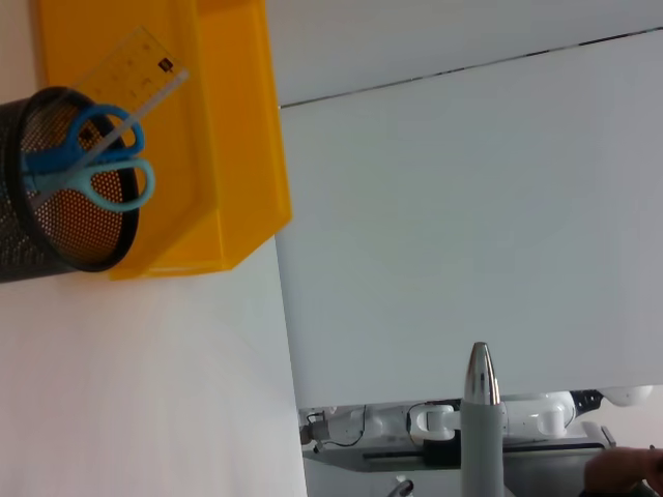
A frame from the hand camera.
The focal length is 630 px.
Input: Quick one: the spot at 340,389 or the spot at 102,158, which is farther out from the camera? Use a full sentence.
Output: For the spot at 102,158 versus the spot at 340,389, the deeper object is the spot at 340,389.
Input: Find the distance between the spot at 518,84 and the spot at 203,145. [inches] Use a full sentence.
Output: The distance from the spot at 518,84 to the spot at 203,145 is 19.8 inches.
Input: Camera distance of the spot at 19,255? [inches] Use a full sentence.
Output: Along the camera's viewing axis, the spot at 19,255 is 10.8 inches out.
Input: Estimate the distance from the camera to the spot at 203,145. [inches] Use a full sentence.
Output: The distance from the camera to the spot at 203,145 is 15.1 inches.
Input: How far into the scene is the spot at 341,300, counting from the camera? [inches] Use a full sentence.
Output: Along the camera's viewing axis, the spot at 341,300 is 32.1 inches out.
